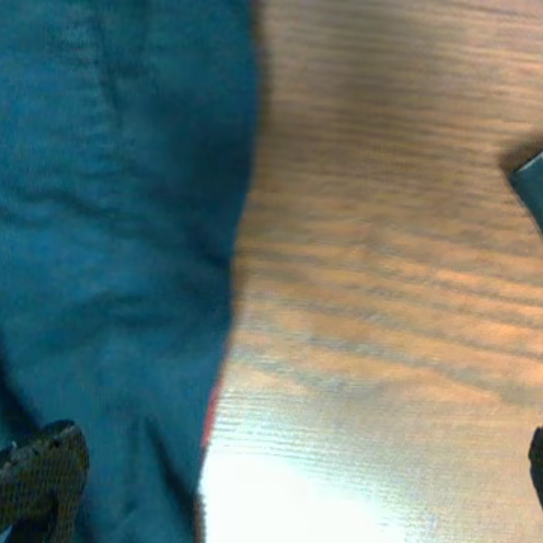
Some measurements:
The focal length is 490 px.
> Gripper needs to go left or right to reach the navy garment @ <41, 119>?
Left.
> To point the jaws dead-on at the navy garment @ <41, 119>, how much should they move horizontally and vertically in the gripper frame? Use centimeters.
Left 9.7 centimeters and up 4.4 centimeters.
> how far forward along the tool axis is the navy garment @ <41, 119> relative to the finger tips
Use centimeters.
~11.2 centimeters.
